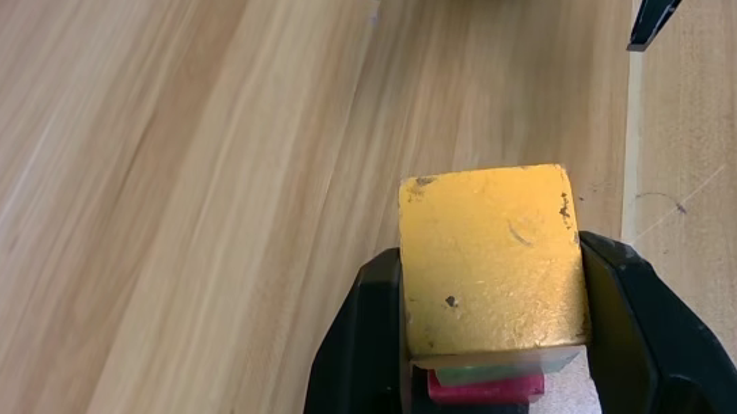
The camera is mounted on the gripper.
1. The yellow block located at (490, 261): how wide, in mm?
39 mm.
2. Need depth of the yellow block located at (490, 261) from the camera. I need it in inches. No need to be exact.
5 in.
